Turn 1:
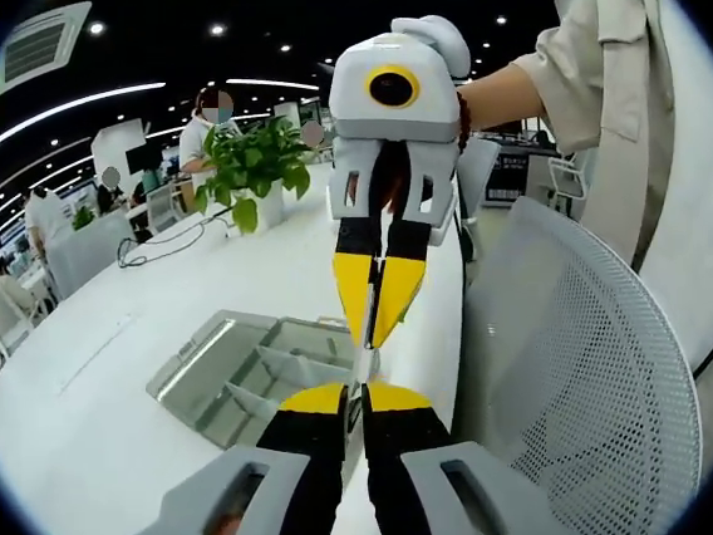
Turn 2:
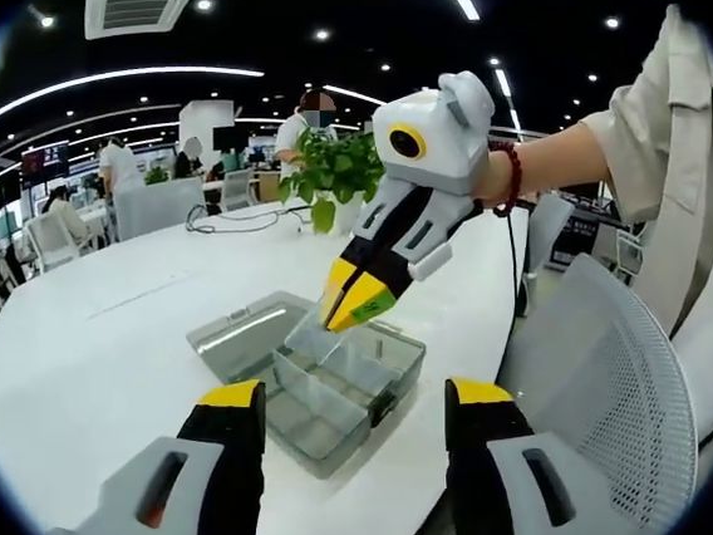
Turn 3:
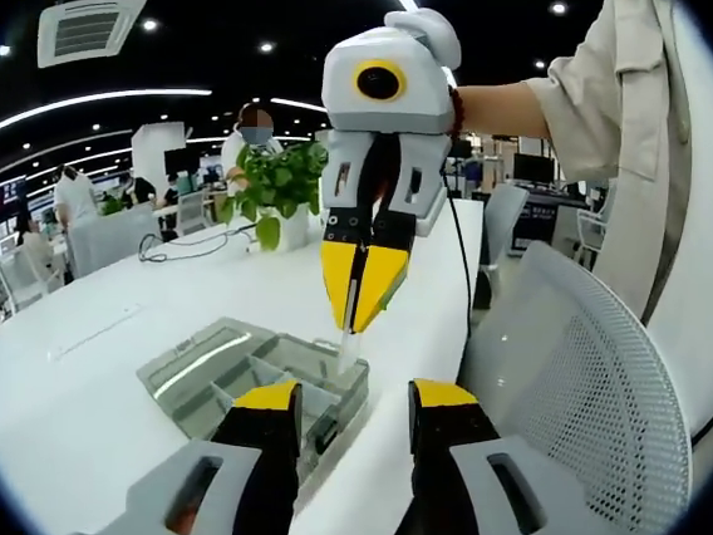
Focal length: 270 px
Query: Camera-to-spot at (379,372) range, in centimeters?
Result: ~29 centimeters
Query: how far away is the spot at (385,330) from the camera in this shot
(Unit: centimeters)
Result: ~36 centimeters
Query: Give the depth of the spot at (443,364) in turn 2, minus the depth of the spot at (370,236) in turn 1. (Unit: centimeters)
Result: 15 centimeters
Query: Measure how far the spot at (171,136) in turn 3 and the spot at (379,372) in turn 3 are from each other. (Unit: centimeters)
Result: ~616 centimeters
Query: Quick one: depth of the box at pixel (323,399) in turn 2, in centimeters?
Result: ~20 centimeters
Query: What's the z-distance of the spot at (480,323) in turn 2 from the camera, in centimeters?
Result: ~36 centimeters
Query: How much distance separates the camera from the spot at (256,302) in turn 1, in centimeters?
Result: ~40 centimeters
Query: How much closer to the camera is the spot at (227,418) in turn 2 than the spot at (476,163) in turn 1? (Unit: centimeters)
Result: 112 centimeters
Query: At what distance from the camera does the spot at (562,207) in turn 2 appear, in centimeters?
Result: ~93 centimeters
